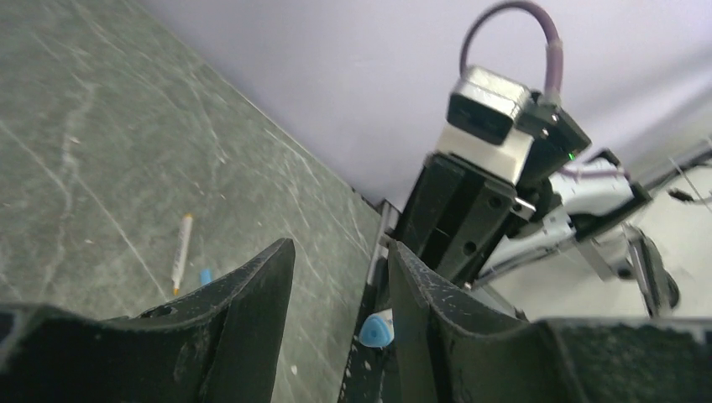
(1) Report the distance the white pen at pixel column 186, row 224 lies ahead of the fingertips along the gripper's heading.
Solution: ~187 millimetres
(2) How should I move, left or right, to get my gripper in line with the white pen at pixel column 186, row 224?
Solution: left
